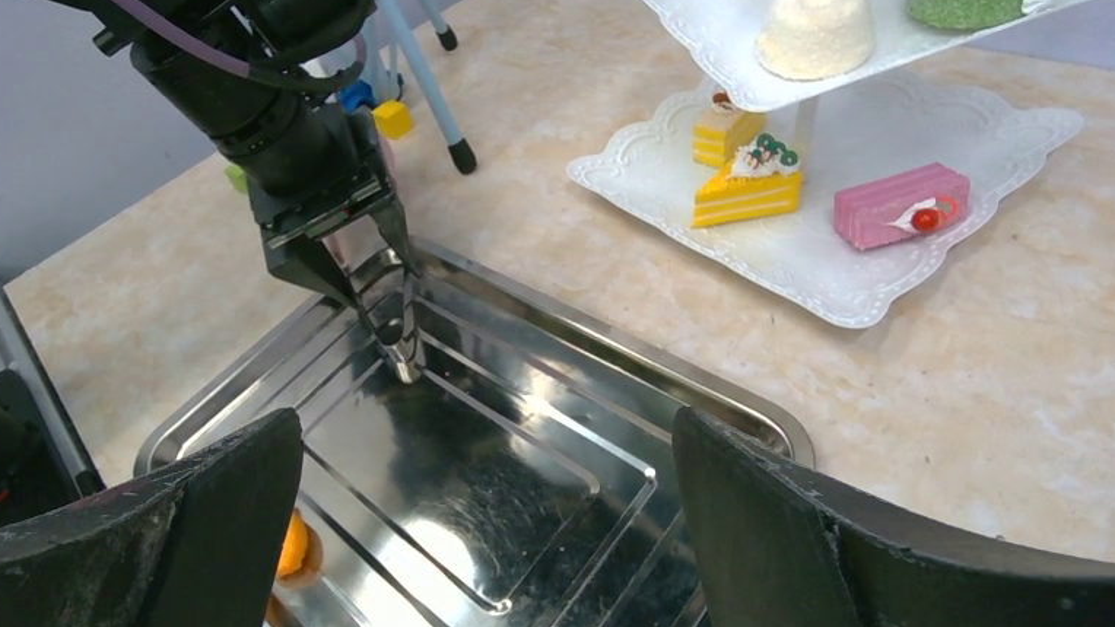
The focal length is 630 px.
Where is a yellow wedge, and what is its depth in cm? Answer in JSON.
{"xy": [747, 191], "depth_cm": 41.9}
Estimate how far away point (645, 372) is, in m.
0.375
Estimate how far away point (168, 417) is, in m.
0.440
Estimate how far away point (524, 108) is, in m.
0.601
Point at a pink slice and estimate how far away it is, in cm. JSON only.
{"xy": [899, 206], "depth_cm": 37.3}
